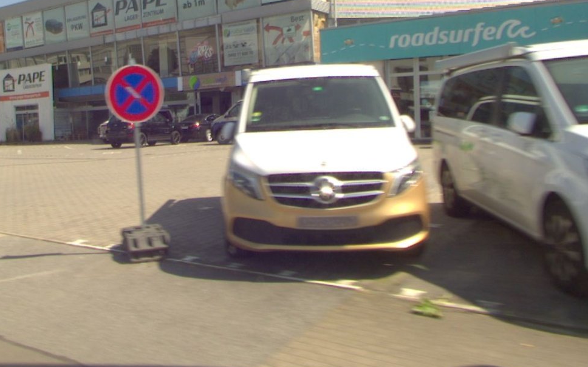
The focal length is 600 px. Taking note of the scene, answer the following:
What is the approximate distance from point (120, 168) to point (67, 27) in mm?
30399

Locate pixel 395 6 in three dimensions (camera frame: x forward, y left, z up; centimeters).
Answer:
(3486, -565, 969)

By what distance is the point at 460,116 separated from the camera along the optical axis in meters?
7.73

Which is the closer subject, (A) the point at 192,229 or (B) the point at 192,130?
(A) the point at 192,229

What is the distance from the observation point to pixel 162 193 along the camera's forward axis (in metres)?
10.9

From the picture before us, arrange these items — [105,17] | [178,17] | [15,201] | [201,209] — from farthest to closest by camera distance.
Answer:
[105,17], [178,17], [15,201], [201,209]

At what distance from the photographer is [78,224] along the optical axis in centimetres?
791

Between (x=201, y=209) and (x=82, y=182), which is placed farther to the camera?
(x=82, y=182)

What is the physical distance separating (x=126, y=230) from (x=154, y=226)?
79cm

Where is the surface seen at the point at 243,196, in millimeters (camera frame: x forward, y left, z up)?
(5479, 474, -116)

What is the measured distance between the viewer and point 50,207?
9505 mm

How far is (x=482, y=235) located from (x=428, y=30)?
16.1 meters

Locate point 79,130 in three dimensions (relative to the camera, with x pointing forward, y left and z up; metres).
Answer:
(43.94, 16.54, 3.90)

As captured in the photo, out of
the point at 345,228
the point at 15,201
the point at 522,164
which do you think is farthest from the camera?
the point at 15,201

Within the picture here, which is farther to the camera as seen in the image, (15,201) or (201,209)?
(15,201)

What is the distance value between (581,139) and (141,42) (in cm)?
3989

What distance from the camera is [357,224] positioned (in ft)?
17.2

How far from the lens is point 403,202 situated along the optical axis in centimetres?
537

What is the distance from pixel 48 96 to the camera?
4141cm

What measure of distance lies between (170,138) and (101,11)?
53.3 feet

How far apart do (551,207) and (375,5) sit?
30.9 meters

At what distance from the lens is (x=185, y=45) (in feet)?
120

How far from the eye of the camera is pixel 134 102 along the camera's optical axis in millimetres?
6040
